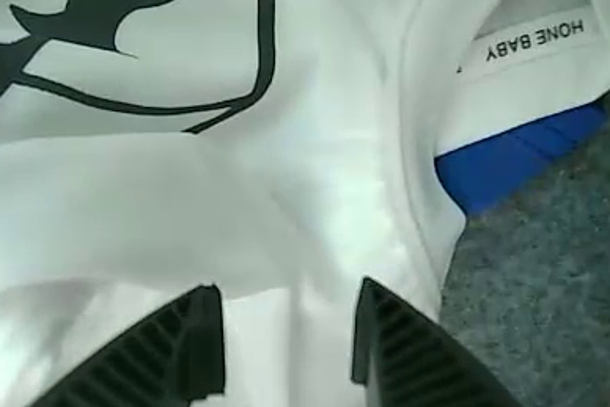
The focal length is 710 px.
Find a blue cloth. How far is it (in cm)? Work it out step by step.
Pixel: (519, 157)
Edge pixels: (446, 189), (591, 134)
Size in the image = sqrt((591 - 446)**2 + (189 - 134)**2) = 155 px
Real size ~ 4.3 cm
Depth = focal length * real size / size in the image = 710 * 4.3 / 155 = 19.7 cm
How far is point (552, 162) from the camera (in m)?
0.209
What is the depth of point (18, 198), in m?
0.122
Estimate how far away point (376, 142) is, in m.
0.179
